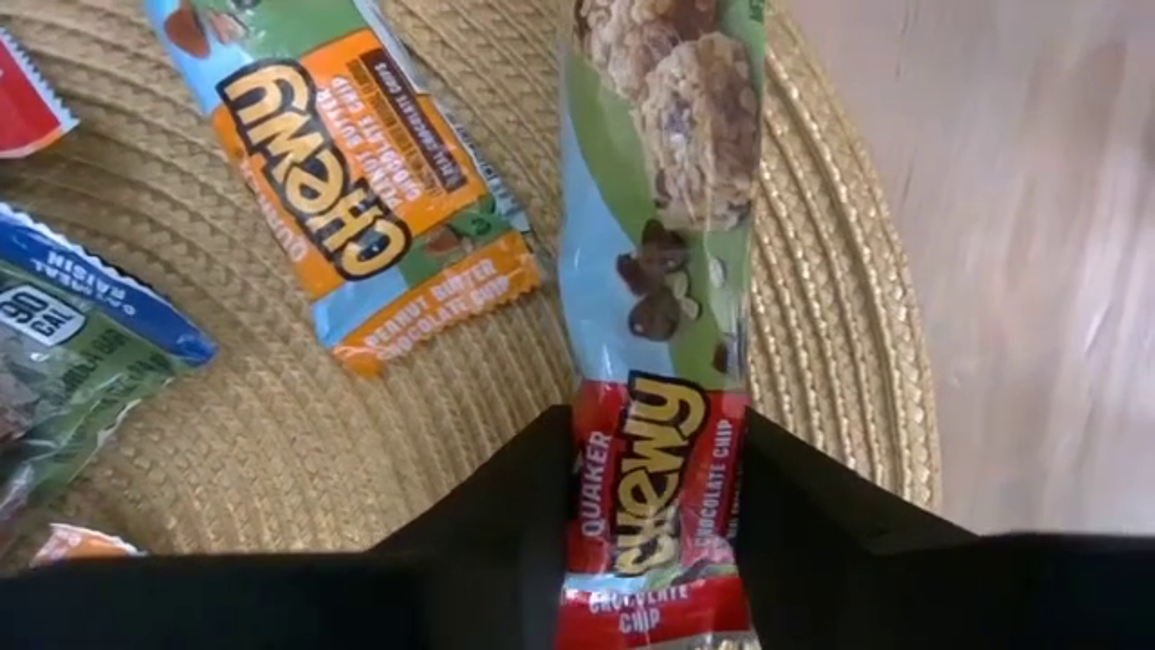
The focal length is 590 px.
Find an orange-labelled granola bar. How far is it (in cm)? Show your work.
Position in the image: (361, 181)
Edges: (253, 191), (430, 96)
Span in the image = √((430 - 253)² + (191 - 96)²) = 201 px
Physical span ≈ 3.2 cm
Depth = focal length · physical span / span in the image = 590 · 3.2 / 201 = 9.4 cm
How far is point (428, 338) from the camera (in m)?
0.106
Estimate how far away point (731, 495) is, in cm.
8.8
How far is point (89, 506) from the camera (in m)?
0.109
